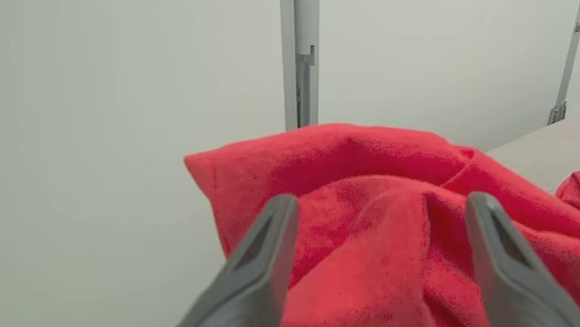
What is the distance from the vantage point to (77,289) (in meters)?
0.659

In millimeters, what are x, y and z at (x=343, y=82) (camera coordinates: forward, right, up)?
(797, 95, 145)

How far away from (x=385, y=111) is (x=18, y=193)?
59.6 centimetres

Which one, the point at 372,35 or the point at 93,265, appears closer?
the point at 93,265

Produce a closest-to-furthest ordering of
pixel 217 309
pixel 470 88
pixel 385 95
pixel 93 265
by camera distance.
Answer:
pixel 217 309, pixel 93 265, pixel 385 95, pixel 470 88

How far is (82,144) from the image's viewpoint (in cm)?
59.9

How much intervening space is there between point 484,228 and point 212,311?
5.1cm

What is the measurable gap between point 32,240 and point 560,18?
1.301m

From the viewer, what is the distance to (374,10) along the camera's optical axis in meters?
0.776

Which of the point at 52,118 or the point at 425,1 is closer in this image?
the point at 52,118

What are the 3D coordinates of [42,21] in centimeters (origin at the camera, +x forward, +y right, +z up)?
(53.5, -25.4, 14.9)

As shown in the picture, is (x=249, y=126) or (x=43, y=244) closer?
(x=43, y=244)

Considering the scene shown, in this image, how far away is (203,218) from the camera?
73.2 centimetres

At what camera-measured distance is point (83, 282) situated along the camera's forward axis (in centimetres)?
66.0

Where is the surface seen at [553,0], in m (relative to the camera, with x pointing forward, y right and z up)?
(1.093, 0.703, 0.447)

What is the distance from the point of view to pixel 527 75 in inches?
45.44

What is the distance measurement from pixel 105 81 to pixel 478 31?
76.3cm

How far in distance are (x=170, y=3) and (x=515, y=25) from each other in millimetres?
837

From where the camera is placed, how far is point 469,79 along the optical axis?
1.007 m

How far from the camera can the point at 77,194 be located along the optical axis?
0.615 m

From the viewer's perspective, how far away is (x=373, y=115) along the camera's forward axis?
0.865 metres

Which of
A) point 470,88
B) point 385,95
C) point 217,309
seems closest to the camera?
point 217,309

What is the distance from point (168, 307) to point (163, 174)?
22.6 cm
